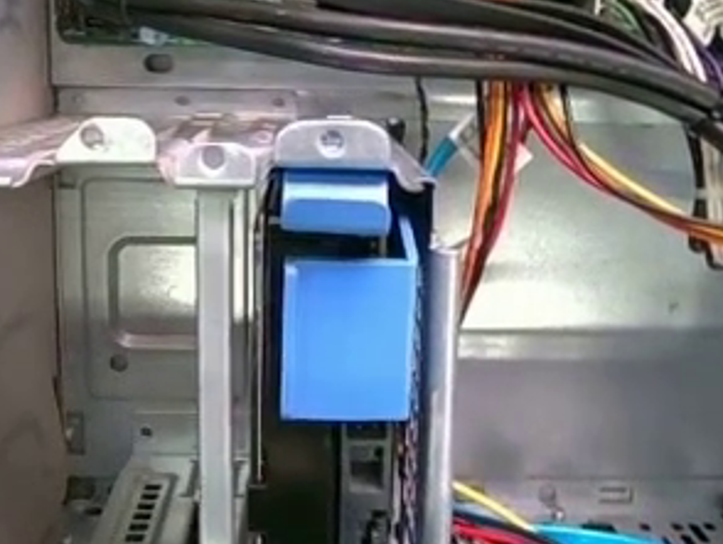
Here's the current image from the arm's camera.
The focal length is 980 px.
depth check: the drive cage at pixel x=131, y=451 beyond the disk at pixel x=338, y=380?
Yes.

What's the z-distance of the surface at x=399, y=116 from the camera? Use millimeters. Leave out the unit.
294

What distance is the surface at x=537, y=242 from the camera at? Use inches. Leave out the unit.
12.4

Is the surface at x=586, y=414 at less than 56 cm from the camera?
Yes.

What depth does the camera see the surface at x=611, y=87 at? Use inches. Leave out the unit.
9.0

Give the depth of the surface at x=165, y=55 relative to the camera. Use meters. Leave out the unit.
0.287

